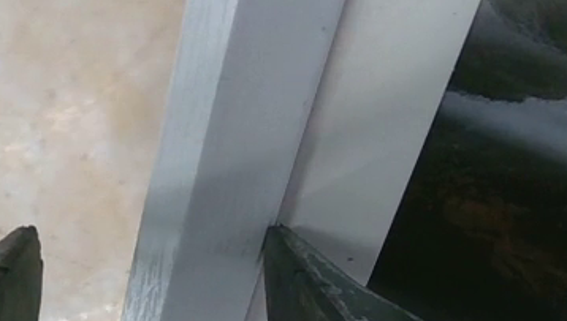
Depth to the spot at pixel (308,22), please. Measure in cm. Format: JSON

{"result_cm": 13.8}

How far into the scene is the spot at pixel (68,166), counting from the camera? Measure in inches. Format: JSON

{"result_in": 7.2}

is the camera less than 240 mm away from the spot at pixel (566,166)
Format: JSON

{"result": true}

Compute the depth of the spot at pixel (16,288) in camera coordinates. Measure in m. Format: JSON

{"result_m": 0.116}

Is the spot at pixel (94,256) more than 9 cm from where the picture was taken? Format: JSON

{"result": true}

